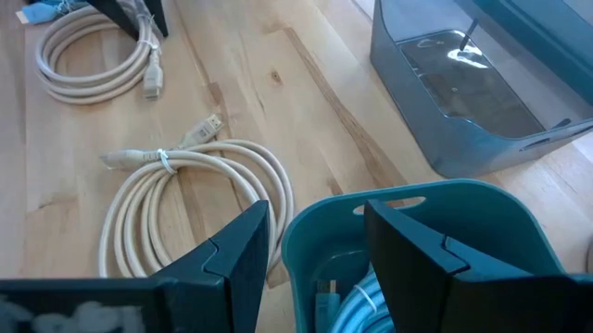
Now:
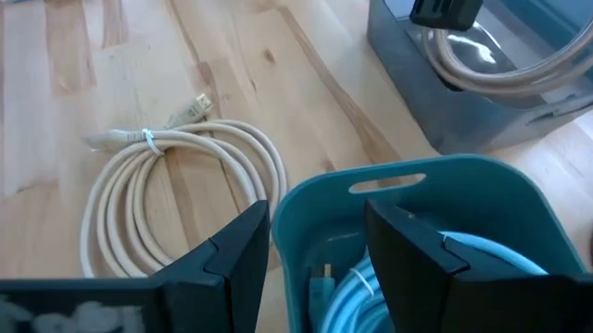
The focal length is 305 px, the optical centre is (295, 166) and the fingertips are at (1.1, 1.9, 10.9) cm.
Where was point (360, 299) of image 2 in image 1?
[364, 314]
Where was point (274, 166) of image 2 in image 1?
[281, 185]
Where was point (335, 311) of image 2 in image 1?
[341, 325]
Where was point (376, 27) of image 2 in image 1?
[378, 49]
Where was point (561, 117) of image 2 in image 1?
[556, 141]
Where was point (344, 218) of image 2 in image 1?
[348, 237]
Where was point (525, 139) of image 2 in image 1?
[522, 161]
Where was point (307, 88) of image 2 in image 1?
[312, 107]
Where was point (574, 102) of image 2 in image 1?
[570, 128]
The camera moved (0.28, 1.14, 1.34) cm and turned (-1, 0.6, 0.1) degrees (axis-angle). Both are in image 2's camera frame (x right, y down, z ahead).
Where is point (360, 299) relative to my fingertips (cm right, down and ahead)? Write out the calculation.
In image 1: (364, 314)
Lens distortion: small
Corrected for the turn = (364, 314) rotated by (1, -0.6, -0.1) degrees = (360, 307)
Disparity in y = 307 - 299 = 8 px, too small to triangulate
Depth ≈ 18.1 cm
Right of the camera = (x - centre x) × depth / focal length = (360 - 295) × 18.1 / 305 = 3.9 cm
Down from the camera = (y - centre y) × depth / focal length = (299 - 166) × 18.1 / 305 = 7.9 cm
Offset = (right, down, depth) - fingertips = (3.9, 7.9, 18.1) - (1.1, 1.9, 10.9) = (2.8, 6.0, 7.2) cm
Between the fingers? no
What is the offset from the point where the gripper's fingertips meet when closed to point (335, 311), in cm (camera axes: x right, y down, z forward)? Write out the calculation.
In image 1: (341, 325)
Lens distortion: small
Corrected for the turn = (341, 325) rotated by (1, -0.6, -0.1) degrees = (338, 318)
Disparity in y = 318 - 311 = 7 px, too small to triangulate
Depth ≈ 17.7 cm
Right of the camera = (x - centre x) × depth / focal length = (335 - 295) × 17.7 / 305 = 2.3 cm
Down from the camera = (y - centre y) × depth / focal length = (311 - 166) × 17.7 / 305 = 8.4 cm
Offset = (right, down, depth) - fingertips = (2.3, 8.4, 17.7) - (1.1, 1.9, 10.9) = (1.2, 6.5, 6.8) cm
Between the fingers? no
